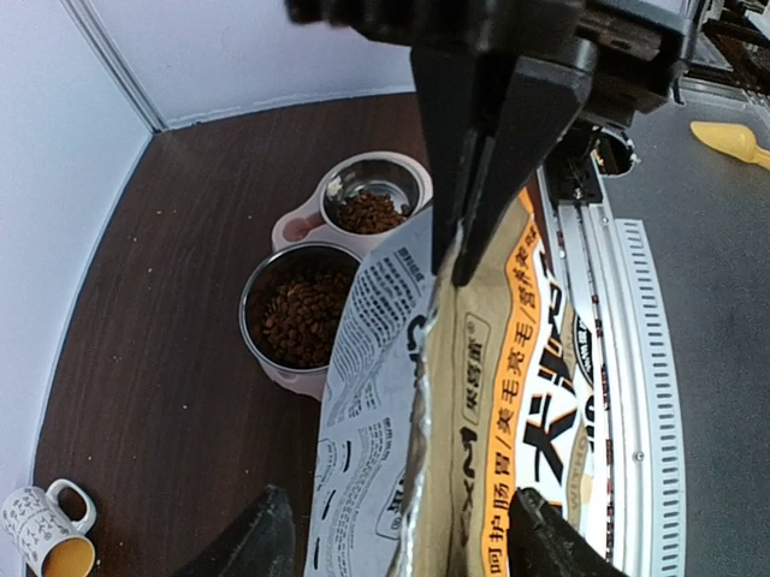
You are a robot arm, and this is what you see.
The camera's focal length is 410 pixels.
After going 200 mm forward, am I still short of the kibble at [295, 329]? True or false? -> True
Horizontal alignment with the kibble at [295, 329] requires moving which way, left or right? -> Left
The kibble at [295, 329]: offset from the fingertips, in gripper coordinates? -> Left by 99 mm / down by 94 mm / forward by 268 mm
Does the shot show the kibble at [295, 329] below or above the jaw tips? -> Above
